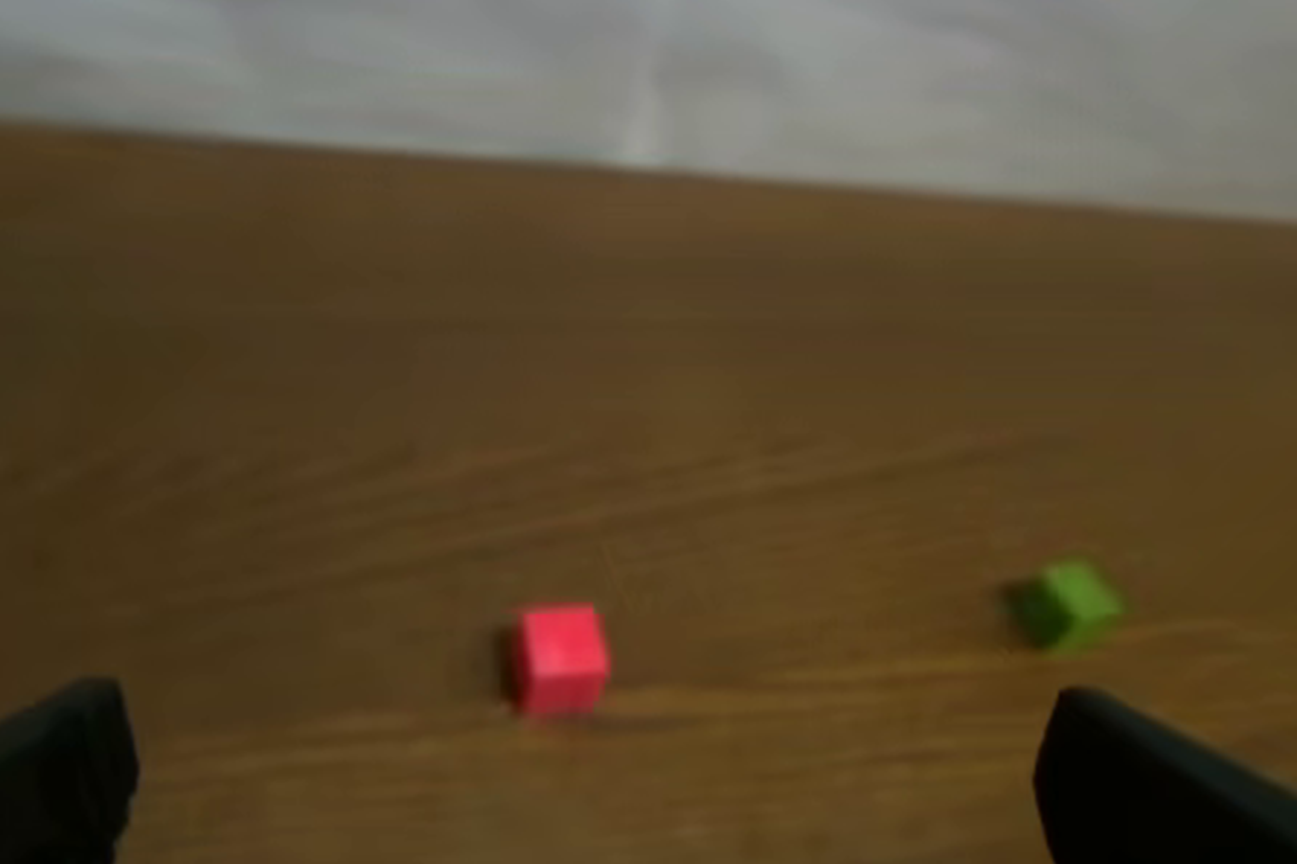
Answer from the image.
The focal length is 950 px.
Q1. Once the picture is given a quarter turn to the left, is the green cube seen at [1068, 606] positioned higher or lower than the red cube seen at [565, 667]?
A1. Higher

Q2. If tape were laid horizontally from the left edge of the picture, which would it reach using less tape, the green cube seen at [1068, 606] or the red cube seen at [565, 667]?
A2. The red cube

